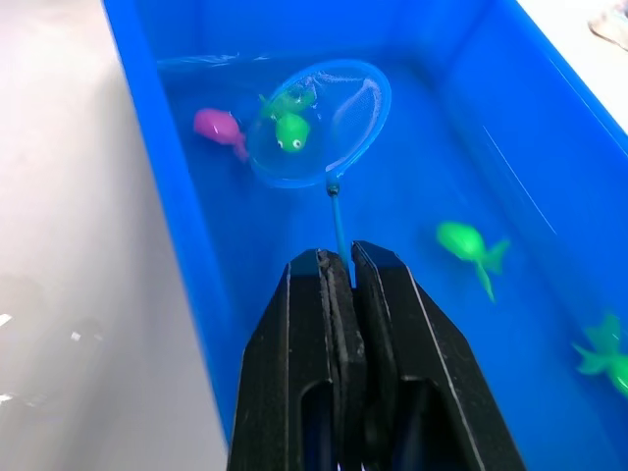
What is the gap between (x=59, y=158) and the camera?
19.9 cm

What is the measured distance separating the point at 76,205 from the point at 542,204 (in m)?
0.243

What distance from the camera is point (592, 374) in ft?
0.606

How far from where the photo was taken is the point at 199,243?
107 mm

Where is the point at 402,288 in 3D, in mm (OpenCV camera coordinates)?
(16, 10, 69)

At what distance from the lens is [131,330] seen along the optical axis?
169 mm

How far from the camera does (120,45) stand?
0.443 ft

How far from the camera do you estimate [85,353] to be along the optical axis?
0.163 meters

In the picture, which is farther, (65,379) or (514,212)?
(514,212)

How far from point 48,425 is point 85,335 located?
0.117 feet

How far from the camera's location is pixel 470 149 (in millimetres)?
239

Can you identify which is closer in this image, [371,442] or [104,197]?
[371,442]

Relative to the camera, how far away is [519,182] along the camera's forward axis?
21.5 centimetres

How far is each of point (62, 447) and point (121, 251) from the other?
0.273 feet

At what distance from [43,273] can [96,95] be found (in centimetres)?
10.7

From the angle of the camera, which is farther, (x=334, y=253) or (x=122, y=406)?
(x=122, y=406)

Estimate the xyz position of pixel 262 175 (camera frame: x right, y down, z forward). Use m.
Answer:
(-0.025, -0.028, 0.187)
